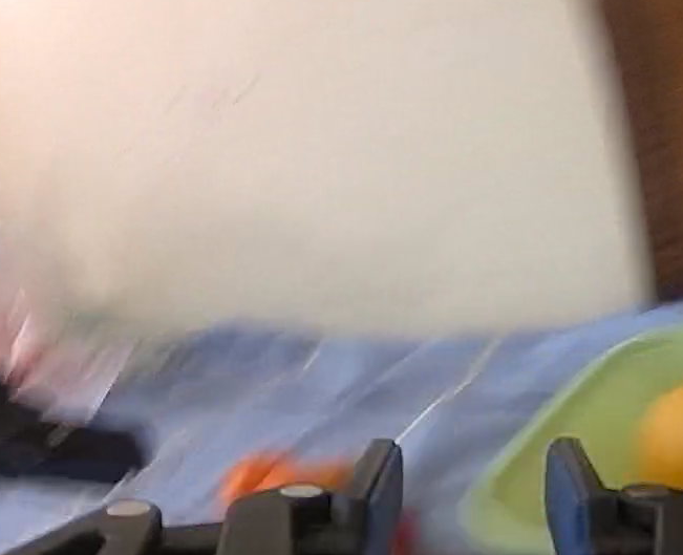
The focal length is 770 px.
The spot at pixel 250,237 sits 0.648 metres from the camera.
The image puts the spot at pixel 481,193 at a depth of 0.529 metres.
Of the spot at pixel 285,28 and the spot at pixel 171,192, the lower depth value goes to the spot at pixel 285,28.
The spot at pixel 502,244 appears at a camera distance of 0.533 metres.
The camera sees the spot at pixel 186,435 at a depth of 0.492 metres.
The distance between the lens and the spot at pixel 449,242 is 0.555 metres.
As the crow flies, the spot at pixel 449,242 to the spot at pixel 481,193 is 0.046 metres.
